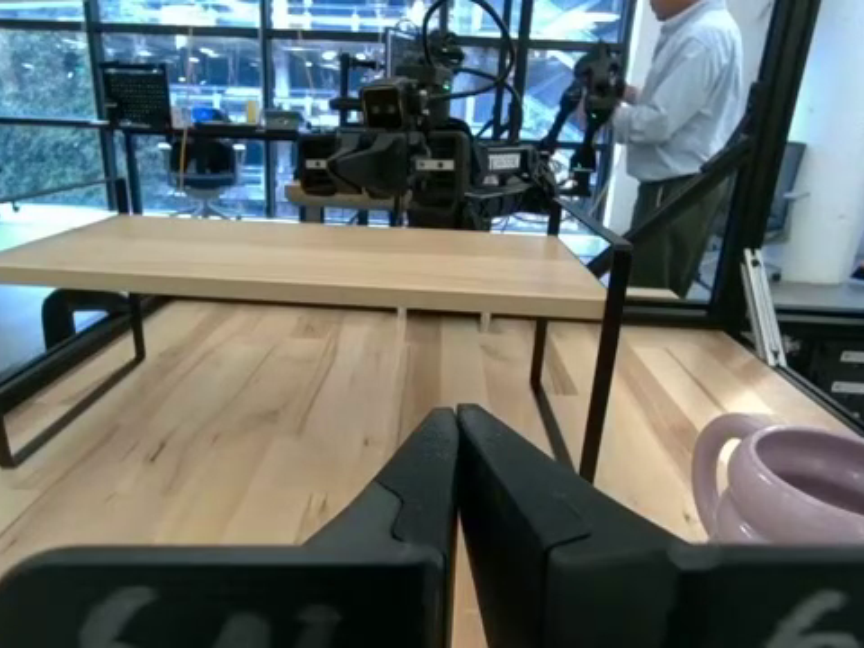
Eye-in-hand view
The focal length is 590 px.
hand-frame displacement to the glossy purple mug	Right by 15.4 cm; down by 8.8 cm; forward by 9.7 cm
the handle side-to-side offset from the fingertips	Right by 17.6 cm
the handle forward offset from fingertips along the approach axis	19.3 cm
